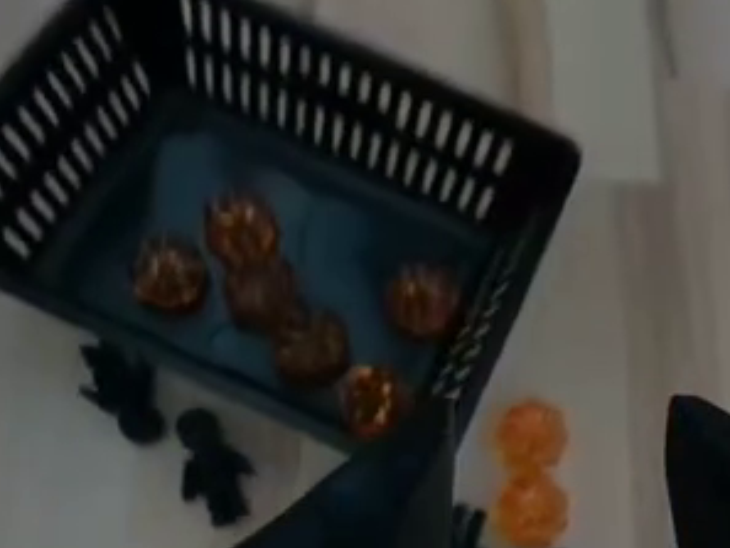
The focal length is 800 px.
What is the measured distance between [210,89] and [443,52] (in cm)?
9.0

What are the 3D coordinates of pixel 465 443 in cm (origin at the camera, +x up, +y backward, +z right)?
(-5.4, -25.0, 3.3)

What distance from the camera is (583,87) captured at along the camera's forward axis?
309 millimetres

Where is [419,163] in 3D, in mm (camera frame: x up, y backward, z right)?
(37, -266, 19)

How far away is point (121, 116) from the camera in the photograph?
276 mm

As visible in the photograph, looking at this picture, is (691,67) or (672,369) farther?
(691,67)

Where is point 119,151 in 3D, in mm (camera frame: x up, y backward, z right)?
(40, -279, -80)

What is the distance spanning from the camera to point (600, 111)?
305 mm

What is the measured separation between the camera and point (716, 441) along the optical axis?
8.4 centimetres

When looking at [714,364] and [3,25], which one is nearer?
[714,364]

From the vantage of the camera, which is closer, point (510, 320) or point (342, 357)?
point (510, 320)

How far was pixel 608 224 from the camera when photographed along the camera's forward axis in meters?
0.28

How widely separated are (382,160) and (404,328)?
0.06 m

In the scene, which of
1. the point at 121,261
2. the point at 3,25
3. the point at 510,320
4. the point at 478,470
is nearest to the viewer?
the point at 510,320

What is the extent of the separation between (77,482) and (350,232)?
113 mm

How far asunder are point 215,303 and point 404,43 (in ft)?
0.41

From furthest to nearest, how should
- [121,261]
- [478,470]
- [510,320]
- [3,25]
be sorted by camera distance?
1. [3,25]
2. [121,261]
3. [478,470]
4. [510,320]

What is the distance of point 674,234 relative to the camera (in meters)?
0.28

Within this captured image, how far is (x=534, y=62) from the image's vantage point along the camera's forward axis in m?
0.31

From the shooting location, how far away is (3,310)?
0.857 feet

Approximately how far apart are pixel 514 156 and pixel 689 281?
8.8cm

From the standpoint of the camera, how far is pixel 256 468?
245 millimetres

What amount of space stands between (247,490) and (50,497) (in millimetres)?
54
